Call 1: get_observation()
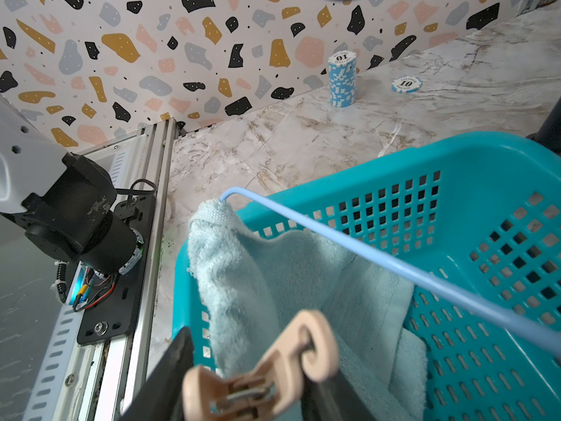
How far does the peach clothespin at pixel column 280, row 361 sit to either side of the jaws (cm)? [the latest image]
0.9 cm to the right.
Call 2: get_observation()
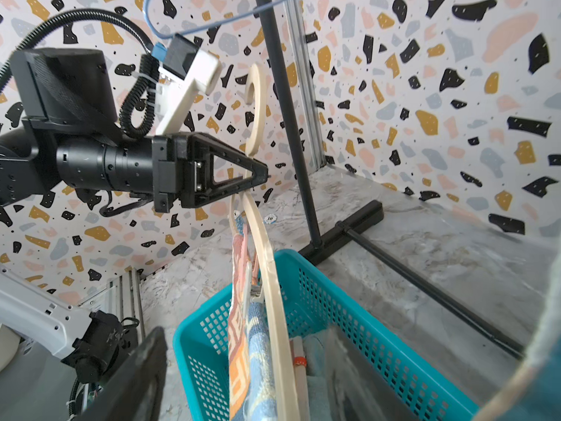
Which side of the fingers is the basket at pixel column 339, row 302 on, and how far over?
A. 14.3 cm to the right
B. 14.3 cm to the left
A
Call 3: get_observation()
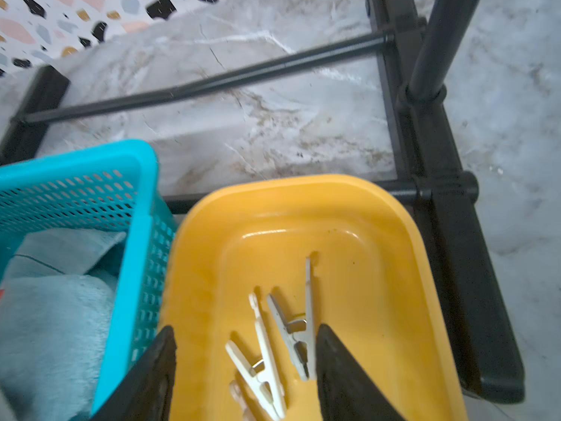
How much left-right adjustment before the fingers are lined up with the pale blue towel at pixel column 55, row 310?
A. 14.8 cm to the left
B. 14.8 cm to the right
A
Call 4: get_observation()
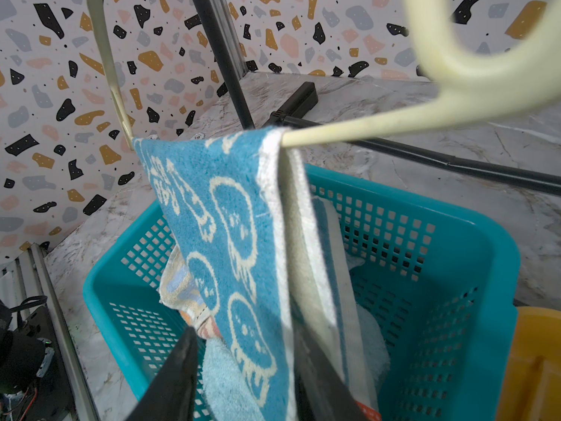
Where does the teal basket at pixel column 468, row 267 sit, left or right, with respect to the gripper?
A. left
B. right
B
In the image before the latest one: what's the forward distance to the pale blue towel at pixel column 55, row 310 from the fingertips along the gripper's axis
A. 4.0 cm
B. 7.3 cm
B
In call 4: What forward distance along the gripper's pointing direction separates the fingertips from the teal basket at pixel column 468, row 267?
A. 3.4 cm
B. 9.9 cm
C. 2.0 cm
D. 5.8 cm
B
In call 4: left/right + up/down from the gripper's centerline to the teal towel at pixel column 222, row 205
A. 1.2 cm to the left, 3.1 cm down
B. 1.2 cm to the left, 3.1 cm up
B
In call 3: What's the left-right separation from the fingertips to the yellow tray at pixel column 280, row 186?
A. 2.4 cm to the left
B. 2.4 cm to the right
B
